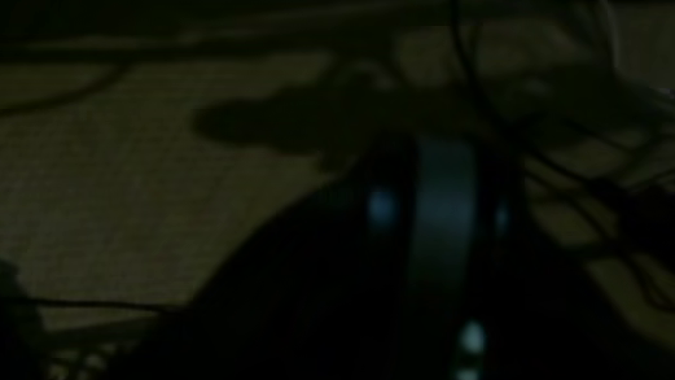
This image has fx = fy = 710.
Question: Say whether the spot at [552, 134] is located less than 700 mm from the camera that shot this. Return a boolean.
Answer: false

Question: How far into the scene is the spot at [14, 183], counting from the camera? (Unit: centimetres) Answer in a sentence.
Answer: Along the camera's viewing axis, the spot at [14, 183] is 76.1 cm out.

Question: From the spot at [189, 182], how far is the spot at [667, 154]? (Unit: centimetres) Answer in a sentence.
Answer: The distance from the spot at [189, 182] to the spot at [667, 154] is 67.8 cm.

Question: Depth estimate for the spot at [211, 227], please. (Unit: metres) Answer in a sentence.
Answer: The spot at [211, 227] has a depth from the camera of 0.787 m.

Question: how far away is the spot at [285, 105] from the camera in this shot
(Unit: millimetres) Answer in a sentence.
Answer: The z-distance from the camera to the spot at [285, 105] is 873 mm.

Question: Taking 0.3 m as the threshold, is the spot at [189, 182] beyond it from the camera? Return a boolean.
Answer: true

